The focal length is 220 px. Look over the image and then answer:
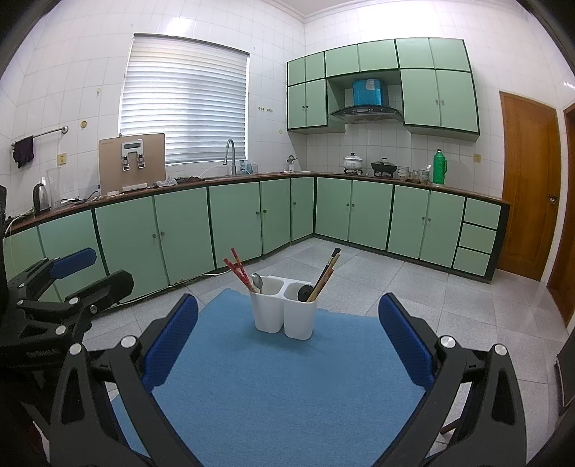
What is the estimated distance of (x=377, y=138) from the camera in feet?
7.656

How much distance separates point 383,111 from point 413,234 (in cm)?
126.2

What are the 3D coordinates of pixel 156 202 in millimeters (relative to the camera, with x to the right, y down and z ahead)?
(-883, -218, 1274)

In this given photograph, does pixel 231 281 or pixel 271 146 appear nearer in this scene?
pixel 231 281

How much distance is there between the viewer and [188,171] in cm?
190.1

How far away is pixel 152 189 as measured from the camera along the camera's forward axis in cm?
124.3

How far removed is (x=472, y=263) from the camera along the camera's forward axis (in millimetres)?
1491

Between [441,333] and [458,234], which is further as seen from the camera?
[458,234]

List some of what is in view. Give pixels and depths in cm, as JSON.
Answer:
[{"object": "metal spoon", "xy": [257, 282], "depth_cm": 50.3}]

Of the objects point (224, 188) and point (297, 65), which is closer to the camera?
point (224, 188)

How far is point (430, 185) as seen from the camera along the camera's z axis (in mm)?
1665

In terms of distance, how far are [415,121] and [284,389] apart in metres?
2.236

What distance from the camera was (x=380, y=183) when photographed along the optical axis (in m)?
1.991

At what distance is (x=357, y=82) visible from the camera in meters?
2.001

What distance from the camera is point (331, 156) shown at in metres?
2.830

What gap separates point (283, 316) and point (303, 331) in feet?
0.190

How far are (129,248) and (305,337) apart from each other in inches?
51.42

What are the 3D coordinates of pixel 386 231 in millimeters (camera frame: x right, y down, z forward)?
(986, -43, 2071)
